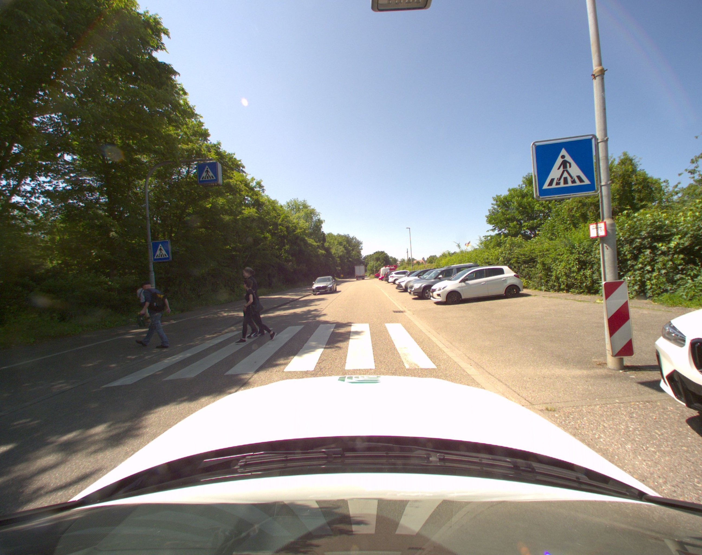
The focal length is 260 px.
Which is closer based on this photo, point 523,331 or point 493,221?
point 523,331

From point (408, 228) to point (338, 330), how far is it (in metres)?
37.2

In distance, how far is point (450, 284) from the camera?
37.3 feet

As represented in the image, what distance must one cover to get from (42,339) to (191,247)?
883 cm

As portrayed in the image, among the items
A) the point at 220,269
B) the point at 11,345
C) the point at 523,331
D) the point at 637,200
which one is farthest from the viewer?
the point at 220,269

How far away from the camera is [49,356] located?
6.12 metres

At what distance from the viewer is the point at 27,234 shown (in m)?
7.40

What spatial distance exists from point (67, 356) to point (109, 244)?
6.77 metres

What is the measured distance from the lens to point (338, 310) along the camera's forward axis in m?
11.5

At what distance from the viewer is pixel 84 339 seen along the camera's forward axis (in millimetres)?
7765

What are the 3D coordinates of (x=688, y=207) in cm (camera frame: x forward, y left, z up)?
(712, -902, 182)

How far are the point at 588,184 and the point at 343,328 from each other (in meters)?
5.99

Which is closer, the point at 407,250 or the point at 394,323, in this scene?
the point at 394,323

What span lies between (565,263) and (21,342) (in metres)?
17.7

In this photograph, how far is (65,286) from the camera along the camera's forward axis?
9.47 m

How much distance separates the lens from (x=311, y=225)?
62995 millimetres

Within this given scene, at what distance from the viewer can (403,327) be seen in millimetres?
7557

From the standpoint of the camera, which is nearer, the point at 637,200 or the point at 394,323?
the point at 394,323

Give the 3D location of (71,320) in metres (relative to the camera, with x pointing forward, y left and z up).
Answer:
(10.10, 10.93, -1.71)

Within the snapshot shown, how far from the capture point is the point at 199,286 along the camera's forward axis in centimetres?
1680

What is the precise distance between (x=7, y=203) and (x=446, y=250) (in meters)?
29.0

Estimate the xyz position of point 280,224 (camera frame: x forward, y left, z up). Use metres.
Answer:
(37.42, 10.68, 7.28)

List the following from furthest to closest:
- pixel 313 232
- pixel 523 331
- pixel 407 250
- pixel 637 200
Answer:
1. pixel 407 250
2. pixel 313 232
3. pixel 637 200
4. pixel 523 331
